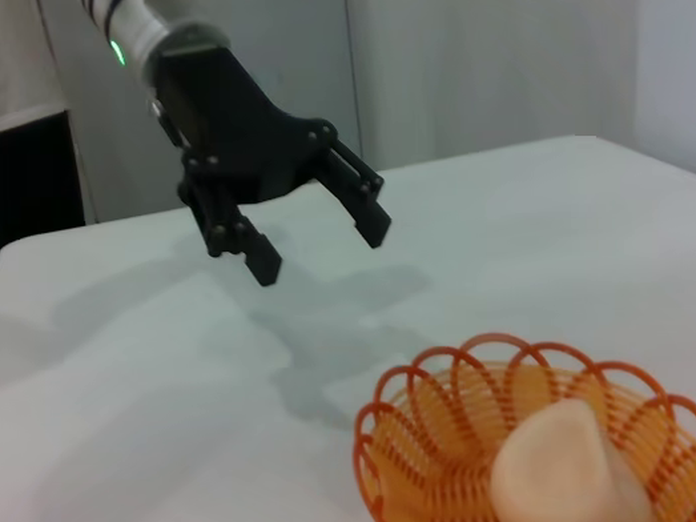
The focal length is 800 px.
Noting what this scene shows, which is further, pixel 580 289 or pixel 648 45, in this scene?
pixel 648 45

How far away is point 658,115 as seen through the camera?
31.78 inches

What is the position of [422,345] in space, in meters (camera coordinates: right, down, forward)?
(0.046, 0.052, 0.495)

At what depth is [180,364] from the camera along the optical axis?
1.618 ft

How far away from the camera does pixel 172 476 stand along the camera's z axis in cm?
39.5

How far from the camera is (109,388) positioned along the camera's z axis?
0.47 metres

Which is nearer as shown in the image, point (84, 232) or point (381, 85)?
point (84, 232)

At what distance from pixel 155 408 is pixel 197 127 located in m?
0.17

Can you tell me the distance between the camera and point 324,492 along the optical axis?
377 mm

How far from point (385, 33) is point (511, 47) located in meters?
0.42

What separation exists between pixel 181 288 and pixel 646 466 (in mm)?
369

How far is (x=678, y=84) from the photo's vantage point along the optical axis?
0.77 meters

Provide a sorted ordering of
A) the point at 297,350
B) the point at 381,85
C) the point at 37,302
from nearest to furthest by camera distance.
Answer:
1. the point at 297,350
2. the point at 37,302
3. the point at 381,85

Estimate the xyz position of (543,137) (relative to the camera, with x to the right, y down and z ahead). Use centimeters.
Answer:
(24.1, -15.2, 100.7)

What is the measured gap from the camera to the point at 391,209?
71.2cm

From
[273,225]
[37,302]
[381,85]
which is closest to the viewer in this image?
[37,302]

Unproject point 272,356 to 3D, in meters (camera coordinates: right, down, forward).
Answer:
(-0.047, 0.059, 0.495)

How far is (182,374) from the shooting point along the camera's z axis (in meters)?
0.48

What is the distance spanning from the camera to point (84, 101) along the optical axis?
145.0 cm

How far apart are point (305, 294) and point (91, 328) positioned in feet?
0.49

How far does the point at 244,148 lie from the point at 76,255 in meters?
0.35

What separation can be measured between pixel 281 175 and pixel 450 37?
33.93 inches

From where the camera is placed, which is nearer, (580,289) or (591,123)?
(580,289)
